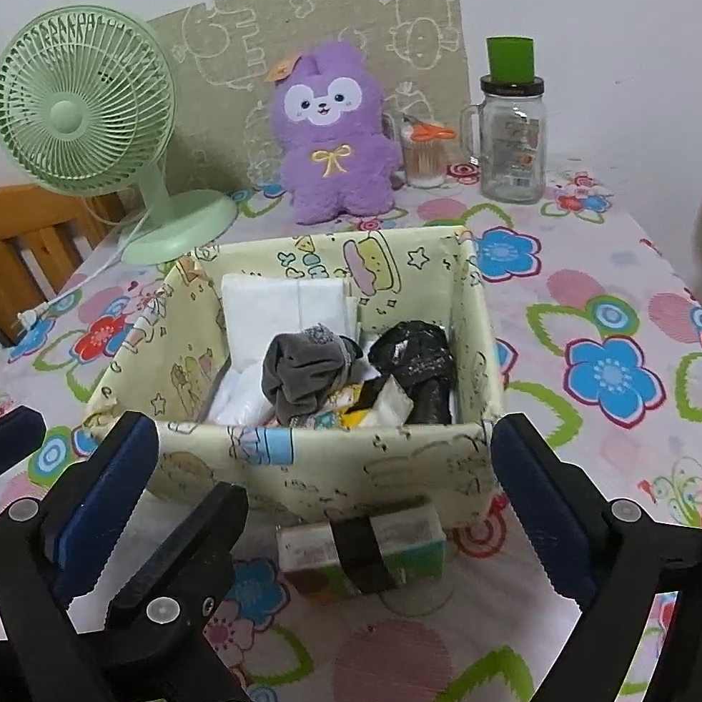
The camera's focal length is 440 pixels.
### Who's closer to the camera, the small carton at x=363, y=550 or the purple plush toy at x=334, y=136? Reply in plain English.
Between the small carton at x=363, y=550 and the purple plush toy at x=334, y=136, the one closer to the camera is the small carton.

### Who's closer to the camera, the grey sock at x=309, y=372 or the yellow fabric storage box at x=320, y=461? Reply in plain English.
Between the grey sock at x=309, y=372 and the yellow fabric storage box at x=320, y=461, the one closer to the camera is the yellow fabric storage box.

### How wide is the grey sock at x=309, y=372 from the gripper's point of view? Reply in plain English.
The real-world width of the grey sock at x=309, y=372 is close to 5.6 cm.

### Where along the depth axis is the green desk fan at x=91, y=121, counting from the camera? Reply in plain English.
In camera coordinates, the green desk fan at x=91, y=121 has a depth of 36.9 cm.

